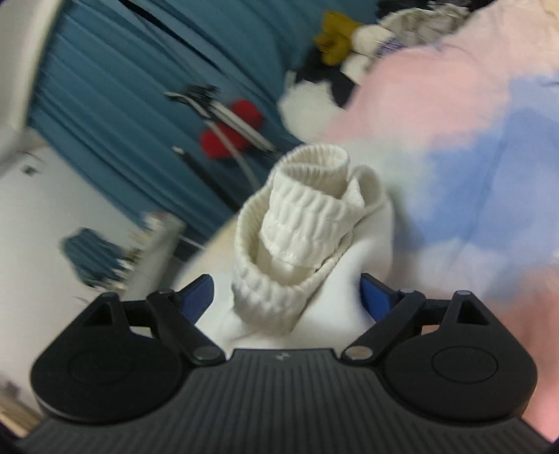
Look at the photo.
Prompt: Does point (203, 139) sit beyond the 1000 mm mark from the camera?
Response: Yes

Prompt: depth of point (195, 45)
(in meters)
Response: Roughly 1.202 m

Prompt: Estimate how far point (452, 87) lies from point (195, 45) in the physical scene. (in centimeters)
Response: Roughly 147.2 cm

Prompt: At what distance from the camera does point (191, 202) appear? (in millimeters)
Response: Roughly 1913 mm

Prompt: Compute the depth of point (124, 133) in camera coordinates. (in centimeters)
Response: Roughly 156.5 cm

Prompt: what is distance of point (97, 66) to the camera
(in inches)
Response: Roughly 48.4 in

